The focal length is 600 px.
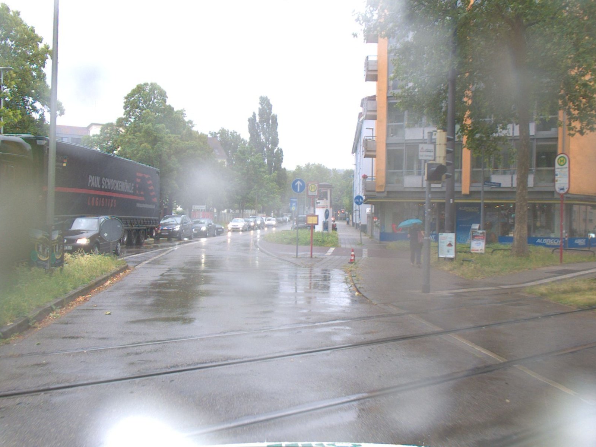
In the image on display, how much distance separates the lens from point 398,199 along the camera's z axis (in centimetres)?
3690

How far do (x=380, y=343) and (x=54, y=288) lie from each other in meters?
5.85

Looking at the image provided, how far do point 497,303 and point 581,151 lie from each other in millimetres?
27087

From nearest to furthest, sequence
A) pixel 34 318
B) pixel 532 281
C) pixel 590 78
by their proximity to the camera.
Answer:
pixel 34 318, pixel 532 281, pixel 590 78

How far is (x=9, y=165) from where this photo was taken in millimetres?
18517

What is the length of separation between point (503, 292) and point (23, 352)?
1080 centimetres

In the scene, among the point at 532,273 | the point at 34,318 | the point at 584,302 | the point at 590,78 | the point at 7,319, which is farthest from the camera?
the point at 590,78

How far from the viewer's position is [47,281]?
10.9 meters

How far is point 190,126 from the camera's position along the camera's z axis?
76789 millimetres

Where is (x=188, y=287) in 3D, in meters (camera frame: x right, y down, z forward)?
(-11.88, 6.53, 64.78)

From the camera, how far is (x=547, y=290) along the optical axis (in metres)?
14.3

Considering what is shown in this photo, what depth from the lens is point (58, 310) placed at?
9286 millimetres

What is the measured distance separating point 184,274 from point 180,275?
420 millimetres

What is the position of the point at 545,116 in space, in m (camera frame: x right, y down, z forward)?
(11.48, -4.71, 28.13)

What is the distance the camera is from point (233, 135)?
24.6 metres

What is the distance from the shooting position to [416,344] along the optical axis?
7.87 m

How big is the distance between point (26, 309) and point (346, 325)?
15.2 ft

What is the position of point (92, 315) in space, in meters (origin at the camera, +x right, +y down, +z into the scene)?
(-3.19, 1.36, 9.25)

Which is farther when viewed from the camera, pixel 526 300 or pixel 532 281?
pixel 532 281

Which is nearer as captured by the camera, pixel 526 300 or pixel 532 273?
pixel 526 300

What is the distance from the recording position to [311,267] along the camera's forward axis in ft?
68.3

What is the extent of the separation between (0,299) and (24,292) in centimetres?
209

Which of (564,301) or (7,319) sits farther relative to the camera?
(564,301)
